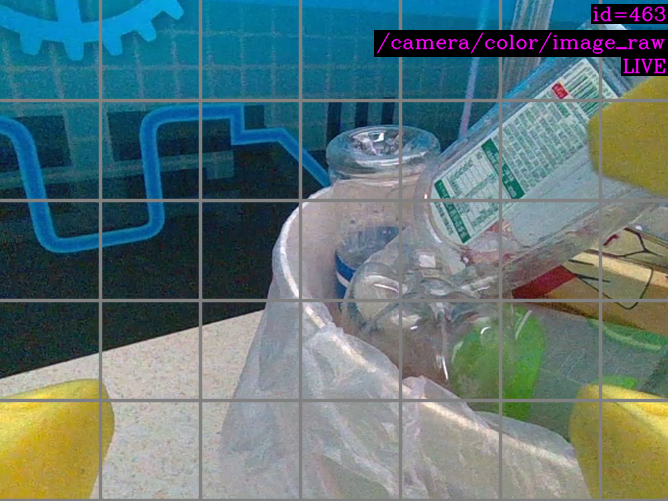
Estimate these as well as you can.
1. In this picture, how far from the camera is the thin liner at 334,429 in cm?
~13.8 cm
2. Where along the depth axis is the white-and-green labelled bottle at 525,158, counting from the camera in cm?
~16.4 cm
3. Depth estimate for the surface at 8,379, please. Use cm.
~53.0 cm
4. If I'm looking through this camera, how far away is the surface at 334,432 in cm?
~13.8 cm
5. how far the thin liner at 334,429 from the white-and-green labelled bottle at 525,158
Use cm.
~11.2 cm
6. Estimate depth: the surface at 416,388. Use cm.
~13.2 cm
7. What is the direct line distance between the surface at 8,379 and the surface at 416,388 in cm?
~57.0 cm
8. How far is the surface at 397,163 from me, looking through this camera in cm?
~24.5 cm
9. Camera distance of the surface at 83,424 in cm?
~8.6 cm
